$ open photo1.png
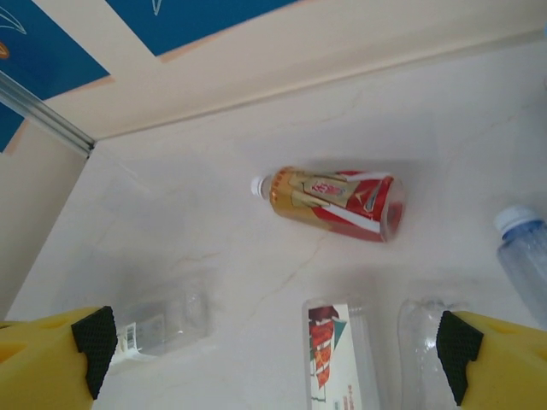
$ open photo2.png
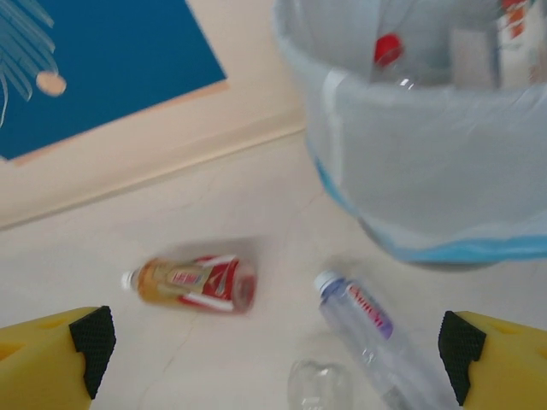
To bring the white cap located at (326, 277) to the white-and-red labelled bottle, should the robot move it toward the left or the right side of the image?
Left
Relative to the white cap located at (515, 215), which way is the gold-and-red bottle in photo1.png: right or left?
Left
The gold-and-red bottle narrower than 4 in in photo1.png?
Yes
